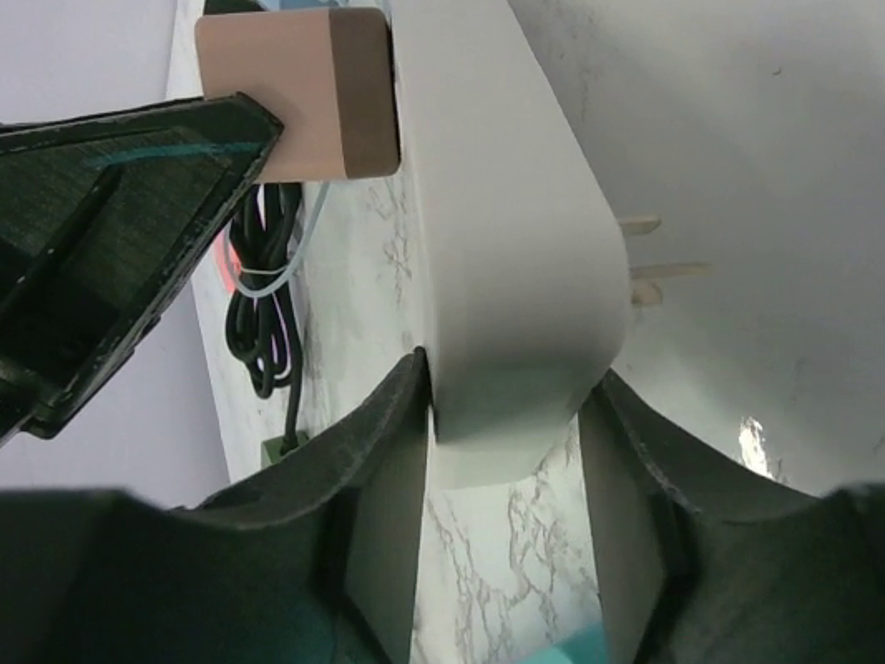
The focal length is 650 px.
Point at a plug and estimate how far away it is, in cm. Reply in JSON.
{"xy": [311, 95], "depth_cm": 15.4}
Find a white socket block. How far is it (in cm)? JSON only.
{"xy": [503, 195], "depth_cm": 9.8}
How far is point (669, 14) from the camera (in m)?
0.142
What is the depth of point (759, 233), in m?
0.131
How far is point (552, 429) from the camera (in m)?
0.130
